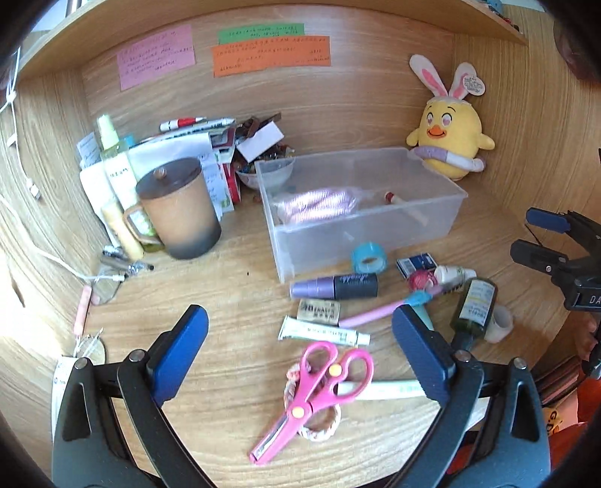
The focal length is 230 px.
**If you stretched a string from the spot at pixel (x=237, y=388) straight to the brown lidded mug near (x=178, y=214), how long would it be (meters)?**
0.194 m.

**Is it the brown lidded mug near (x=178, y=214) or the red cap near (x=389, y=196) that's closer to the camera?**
The brown lidded mug.

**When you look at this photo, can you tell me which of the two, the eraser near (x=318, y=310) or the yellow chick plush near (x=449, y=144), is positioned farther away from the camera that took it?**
The yellow chick plush.

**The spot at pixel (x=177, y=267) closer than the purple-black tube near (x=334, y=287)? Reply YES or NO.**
NO.

